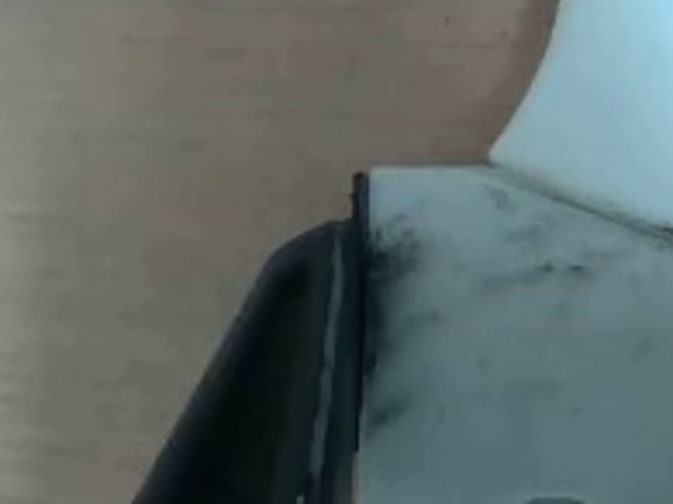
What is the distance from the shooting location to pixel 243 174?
158 millimetres

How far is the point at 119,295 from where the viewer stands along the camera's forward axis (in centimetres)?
15.6

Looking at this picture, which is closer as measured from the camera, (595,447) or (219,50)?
(595,447)

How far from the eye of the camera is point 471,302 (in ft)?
0.422

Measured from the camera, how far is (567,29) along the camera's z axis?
0.454 feet

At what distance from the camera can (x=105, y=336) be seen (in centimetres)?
15.4

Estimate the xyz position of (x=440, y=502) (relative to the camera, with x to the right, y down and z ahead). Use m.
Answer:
(0.011, 0.027, 0.122)

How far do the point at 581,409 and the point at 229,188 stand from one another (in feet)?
0.197

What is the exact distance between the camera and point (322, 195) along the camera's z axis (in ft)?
0.509

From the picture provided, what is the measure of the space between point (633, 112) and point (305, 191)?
4.7cm

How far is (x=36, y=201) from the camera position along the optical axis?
0.527 feet

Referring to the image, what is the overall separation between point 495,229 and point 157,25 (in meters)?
0.062

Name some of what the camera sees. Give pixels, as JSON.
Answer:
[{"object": "knife", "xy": [657, 1]}]

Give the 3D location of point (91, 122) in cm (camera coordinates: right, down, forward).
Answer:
(-3.3, -1.8, 16.3)

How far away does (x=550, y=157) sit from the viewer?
0.134 metres

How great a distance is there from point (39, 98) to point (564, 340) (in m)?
0.083
